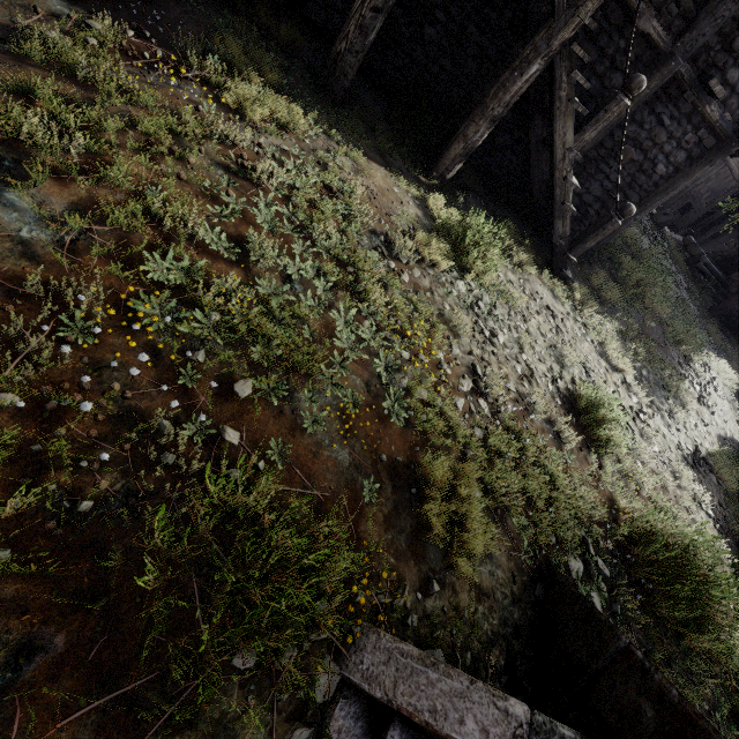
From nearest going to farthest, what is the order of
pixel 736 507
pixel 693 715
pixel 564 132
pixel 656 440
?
pixel 693 715, pixel 564 132, pixel 656 440, pixel 736 507

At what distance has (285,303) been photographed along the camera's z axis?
3471 millimetres

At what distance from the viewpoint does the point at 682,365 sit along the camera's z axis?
10.1 meters

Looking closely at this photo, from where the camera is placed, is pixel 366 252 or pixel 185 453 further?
pixel 366 252

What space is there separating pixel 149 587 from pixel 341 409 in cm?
177

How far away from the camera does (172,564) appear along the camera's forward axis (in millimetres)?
2066

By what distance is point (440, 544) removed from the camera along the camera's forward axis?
2957 millimetres

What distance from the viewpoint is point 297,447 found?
2836 millimetres

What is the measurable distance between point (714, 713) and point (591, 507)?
2436mm

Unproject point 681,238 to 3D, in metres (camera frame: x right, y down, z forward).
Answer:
(20.63, -8.66, 24.41)

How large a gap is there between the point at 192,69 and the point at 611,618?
7.96 m

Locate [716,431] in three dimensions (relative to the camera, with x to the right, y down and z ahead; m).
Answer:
(9.10, 1.62, 9.70)

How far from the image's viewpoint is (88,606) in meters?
1.69

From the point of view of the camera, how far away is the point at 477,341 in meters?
5.14

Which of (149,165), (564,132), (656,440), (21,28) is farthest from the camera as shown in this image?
(656,440)

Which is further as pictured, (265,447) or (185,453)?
(265,447)

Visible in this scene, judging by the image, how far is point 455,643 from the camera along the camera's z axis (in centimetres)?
278

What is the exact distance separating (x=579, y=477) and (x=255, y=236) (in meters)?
4.86

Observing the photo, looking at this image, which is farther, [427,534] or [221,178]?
[221,178]

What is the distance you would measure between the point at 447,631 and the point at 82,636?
2.28 m

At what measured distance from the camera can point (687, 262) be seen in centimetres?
2297

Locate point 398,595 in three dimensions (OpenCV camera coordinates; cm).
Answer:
(21, 163, 267)

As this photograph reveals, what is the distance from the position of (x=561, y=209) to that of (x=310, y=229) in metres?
5.70
